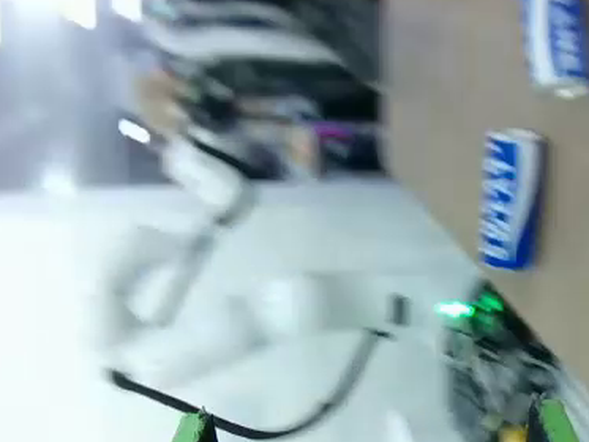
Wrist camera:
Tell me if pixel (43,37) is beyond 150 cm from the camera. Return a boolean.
true

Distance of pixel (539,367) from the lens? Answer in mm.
about 784 mm

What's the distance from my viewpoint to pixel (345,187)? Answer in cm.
about 198.7 cm

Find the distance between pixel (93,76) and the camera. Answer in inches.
about 137.3 in

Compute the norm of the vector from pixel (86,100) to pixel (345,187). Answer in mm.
about 2281 mm

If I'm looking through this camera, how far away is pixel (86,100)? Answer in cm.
about 353.5 cm

